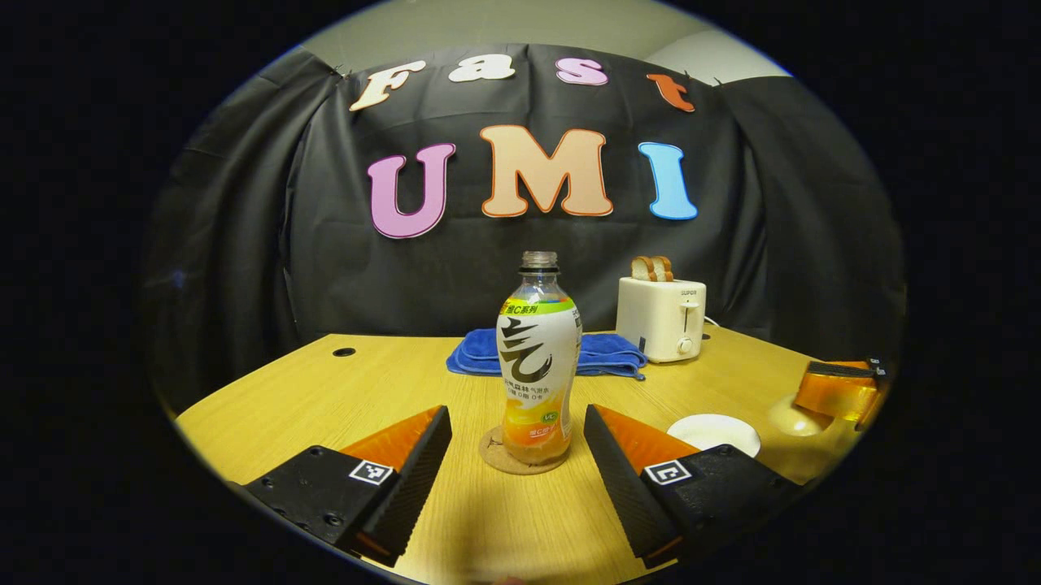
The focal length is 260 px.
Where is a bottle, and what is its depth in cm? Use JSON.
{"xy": [540, 322], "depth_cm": 15.7}
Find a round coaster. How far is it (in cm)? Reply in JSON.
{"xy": [497, 456], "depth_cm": 20.3}
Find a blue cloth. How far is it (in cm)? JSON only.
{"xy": [608, 356], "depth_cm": 40.7}
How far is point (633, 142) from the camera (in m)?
0.618
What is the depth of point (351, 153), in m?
0.595
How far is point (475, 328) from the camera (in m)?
0.682
